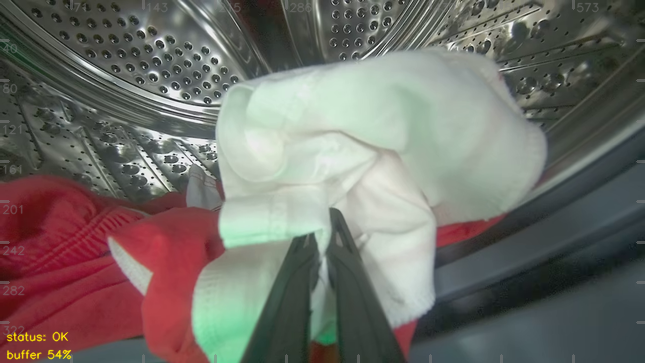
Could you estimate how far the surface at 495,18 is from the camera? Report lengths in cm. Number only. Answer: 23.6
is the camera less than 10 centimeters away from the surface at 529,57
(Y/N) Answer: N
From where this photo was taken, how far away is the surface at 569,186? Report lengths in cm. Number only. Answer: 19.4
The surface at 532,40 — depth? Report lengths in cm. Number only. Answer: 21.2
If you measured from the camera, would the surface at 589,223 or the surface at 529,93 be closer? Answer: surface at 589,223
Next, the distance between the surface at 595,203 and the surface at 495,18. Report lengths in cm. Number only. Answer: 19.1
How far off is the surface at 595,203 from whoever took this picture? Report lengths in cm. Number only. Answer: 18.2
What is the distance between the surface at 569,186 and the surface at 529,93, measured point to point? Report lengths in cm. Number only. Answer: 9.1
